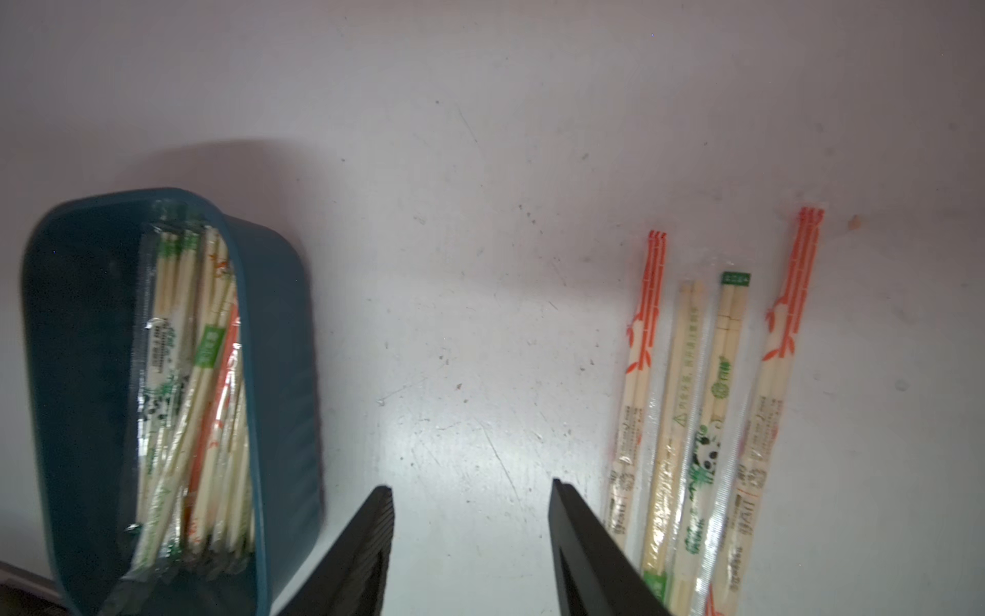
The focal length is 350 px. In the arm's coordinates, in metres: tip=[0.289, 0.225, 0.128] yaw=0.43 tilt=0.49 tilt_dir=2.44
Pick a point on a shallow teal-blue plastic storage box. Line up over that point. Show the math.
Shallow teal-blue plastic storage box: pixel (80, 257)
Going straight down, the gripper lands at: (524, 393)
Offset right in the image ≈ -0.283 m
Offset up in the image ≈ 0.077 m
Image right, in the arm's axes = (cos(yaw), sin(yaw)) = (cos(0.43), sin(0.43)) = (0.909, 0.417)
Image up, in the arm's axes = (-sin(yaw), cos(yaw)) = (-0.417, 0.909)
Move = offset right × image right + offset up × image up = -0.283 × (0.909, 0.417) + 0.077 × (-0.417, 0.909) = (-0.289, -0.048) m
New position = tip + move = (0.289, 0.225) + (-0.289, -0.048) = (0.000, 0.177) m
Length of the move = √((-0.289)² + (-0.048)²) = 0.293 m
Lined up before moving (within 0.02 m)? 0.293 ≥ 0.02, so no
